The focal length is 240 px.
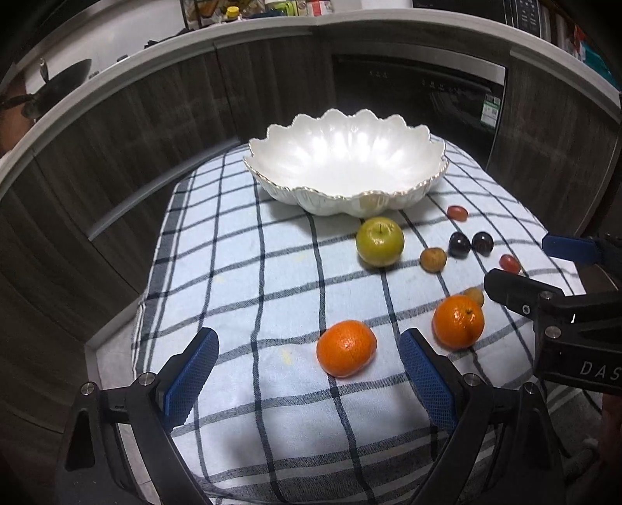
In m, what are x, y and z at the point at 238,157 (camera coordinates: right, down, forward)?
(-0.139, -0.214, 0.432)

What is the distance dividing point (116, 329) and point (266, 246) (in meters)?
0.924

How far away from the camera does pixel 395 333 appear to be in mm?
188

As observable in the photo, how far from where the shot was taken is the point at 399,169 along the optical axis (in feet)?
1.100

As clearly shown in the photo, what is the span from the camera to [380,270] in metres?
0.232

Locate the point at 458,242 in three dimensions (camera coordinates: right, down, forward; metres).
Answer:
(0.159, -0.023, 0.217)

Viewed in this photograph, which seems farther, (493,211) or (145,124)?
(145,124)

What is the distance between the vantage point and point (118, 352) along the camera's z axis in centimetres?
69.6

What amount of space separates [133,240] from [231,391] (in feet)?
2.291

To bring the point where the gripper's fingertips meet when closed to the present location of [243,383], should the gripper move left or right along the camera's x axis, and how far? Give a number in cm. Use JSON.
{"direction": "left", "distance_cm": 5.3}

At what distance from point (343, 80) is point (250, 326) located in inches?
33.59

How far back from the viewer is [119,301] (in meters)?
0.685

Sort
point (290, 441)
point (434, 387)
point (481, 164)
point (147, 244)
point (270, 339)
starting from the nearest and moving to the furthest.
1. point (434, 387)
2. point (290, 441)
3. point (270, 339)
4. point (481, 164)
5. point (147, 244)

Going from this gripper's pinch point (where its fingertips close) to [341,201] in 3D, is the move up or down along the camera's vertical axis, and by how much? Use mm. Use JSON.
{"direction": "up", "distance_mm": 96}

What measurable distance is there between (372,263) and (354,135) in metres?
0.287

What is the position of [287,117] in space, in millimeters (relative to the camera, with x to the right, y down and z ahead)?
(-74, -522, 727)

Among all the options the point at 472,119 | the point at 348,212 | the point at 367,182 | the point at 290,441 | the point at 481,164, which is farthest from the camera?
the point at 481,164

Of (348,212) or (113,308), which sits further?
(113,308)

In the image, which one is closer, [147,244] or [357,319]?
[357,319]

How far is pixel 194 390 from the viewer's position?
0.079 m

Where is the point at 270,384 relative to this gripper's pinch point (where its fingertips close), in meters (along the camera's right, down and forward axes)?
(-0.030, 0.061, 0.041)

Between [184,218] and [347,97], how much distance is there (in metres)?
0.732

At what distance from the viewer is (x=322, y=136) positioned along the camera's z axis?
387 mm

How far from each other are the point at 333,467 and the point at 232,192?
0.368 metres

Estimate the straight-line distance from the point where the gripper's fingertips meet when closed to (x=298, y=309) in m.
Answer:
0.086

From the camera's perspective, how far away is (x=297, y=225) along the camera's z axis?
0.288m

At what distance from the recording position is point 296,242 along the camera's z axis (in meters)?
0.271
